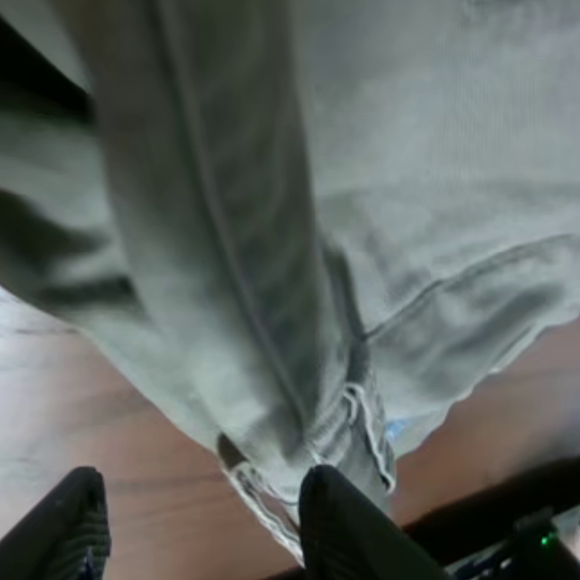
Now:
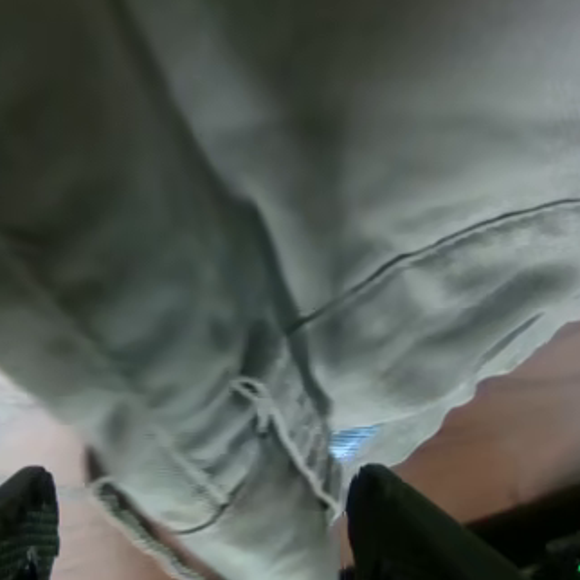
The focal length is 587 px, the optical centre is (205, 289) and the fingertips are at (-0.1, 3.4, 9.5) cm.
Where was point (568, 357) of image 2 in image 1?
[542, 356]
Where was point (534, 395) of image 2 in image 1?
[513, 389]
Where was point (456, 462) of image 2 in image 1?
[445, 449]
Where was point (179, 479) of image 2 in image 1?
[305, 461]
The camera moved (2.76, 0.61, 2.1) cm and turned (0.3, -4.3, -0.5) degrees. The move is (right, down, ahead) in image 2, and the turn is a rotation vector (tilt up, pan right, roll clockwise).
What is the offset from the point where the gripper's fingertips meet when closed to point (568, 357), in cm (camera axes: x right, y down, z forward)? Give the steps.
In image 1: (542, 356)
Lens distortion: small
Corrected for the turn = (542, 356) rotated by (-0.3, 4.3, 0.5) degrees = (603, 366)
Disparity in x = 603 - 568 = 35 px
Pixels from centre = 603 - 205 = 398 px
Depth = (focal length * move right - pixels from centre * move ahead) / disparity = (587 * 2.76 - 398 * 2.1) / 35 = (1620.12 - 835.8) / 35 = 784.32 / 35 = 22.4 cm
Right of the camera = (x - centre x) * depth / focal length = (568 - 205) * 22.4 / 587 = 13.9 cm
Down from the camera = (y - centre y) * depth / focal length = (357 - 289) * 22.4 / 587 = 2.6 cm
From the fingertips = (right, down, depth) - fingertips = (13.9, 2.6, 22.4) - (-0.1, 3.4, 9.5) = (14.0, -0.8, 12.9) cm
Between the fingers? no
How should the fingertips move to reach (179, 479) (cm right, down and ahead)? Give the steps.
In image 1: (305, 461)
Lens distortion: small
Corrected for the turn = (305, 461) rotated by (-0.3, 4.3, 0.5) degrees = (350, 468)
Disparity in x = 350 - 179 = 171 px
Pixels from centre = 350 - 205 = 145 px
Depth = (focal length * move right - pixels from centre * move ahead) / disparity = (587 * 2.76 - 145 * 2.1) / 171 = (1620.12 - 304.5) / 171 = 1315.62 / 171 = 7.7 cm
Right of the camera = (x - centre x) * depth / focal length = (179 - 205) * 7.7 / 587 = -0.3 cm
Down from the camera = (y - centre y) * depth / focal length = (479 - 289) * 7.7 / 587 = 2.5 cm
From the fingertips = (right, down, depth) - fingertips = (-0.3, 2.5, 7.7) - (-0.1, 3.4, 9.5) = (-0.2, -0.9, -1.8) cm
Between the fingers? maybe
